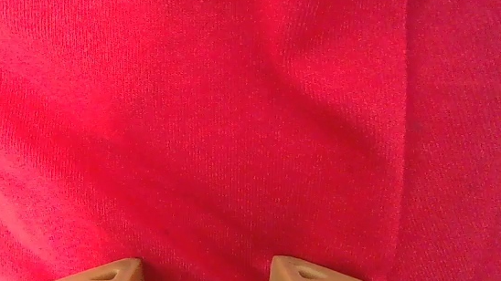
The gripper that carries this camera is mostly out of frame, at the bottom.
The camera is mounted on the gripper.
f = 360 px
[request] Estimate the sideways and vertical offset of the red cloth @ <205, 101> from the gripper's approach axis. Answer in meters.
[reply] left: 0.001 meters and up: 0.045 meters
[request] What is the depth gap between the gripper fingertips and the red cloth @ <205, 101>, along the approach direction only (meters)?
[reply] 0.008 meters
